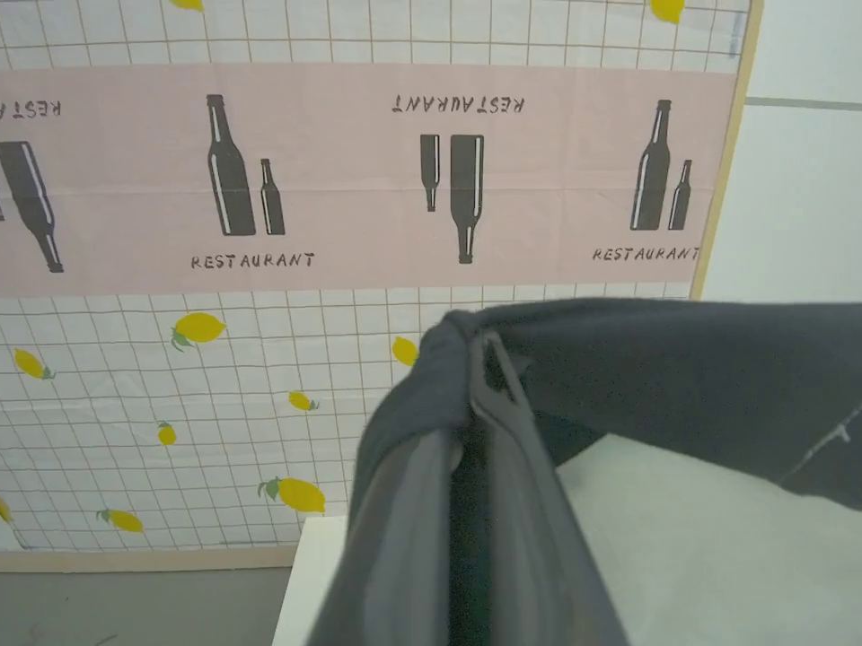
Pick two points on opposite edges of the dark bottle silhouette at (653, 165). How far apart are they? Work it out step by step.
Actual size ~ 18.3 cm
Edges: (643, 230), (665, 99)
Size in pixels = sqrt((665 - 643)**2 + (230 - 99)**2) = 133 px
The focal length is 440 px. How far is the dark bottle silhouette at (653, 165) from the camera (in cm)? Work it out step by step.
Distance from the camera = focal length * actual size / size in pixels = 440 * 18.3 / 133 = 60.5 cm
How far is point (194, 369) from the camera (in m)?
0.708
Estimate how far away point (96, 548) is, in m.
0.857
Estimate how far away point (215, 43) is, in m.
0.530
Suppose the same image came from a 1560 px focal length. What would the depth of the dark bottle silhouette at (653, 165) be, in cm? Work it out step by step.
Distance from the camera = focal length * actual size / size in pixels = 1560 * 18.3 / 133 = 214.6 cm
